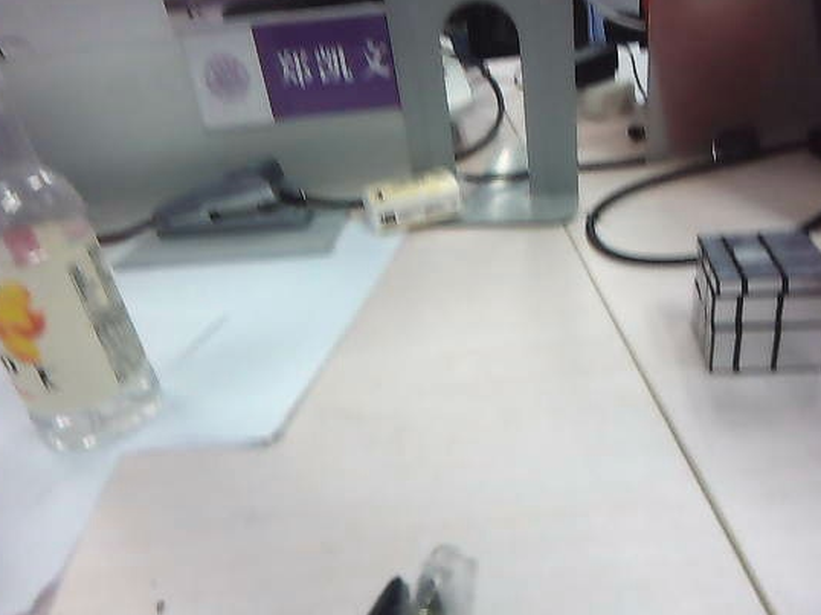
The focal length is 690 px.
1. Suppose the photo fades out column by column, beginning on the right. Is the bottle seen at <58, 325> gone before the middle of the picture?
no
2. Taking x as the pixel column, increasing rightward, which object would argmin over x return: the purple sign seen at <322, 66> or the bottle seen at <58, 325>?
the bottle
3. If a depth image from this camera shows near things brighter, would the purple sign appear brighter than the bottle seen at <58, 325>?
no
